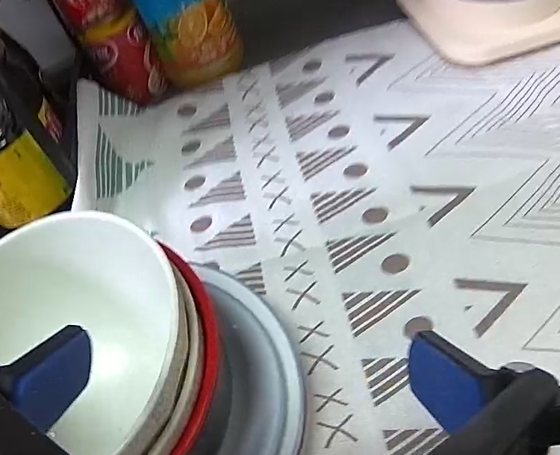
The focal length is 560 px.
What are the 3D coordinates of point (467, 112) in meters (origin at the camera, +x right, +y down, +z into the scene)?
(0.151, -0.091, 0.422)

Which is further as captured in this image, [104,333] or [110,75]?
[110,75]

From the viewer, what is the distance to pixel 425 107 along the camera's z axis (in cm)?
43.7

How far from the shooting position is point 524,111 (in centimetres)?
40.6

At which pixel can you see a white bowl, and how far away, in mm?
[180,344], 212 mm

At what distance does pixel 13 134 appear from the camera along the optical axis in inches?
15.53

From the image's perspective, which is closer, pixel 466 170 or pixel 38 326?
pixel 38 326

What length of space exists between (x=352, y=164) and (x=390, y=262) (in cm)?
9.9

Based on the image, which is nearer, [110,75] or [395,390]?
[395,390]

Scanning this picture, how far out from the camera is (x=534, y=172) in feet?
1.206

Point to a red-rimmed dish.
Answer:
(206,381)

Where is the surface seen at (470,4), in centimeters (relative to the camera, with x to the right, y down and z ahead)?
(16.4, -18.7, 42.7)

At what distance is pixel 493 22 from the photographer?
0.432 m

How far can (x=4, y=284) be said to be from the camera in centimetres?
27.7

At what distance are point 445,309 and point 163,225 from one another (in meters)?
0.227

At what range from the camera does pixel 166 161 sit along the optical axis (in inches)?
18.97

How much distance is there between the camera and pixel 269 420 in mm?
264

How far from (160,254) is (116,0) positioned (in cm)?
34.9

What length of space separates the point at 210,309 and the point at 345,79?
1.012 feet
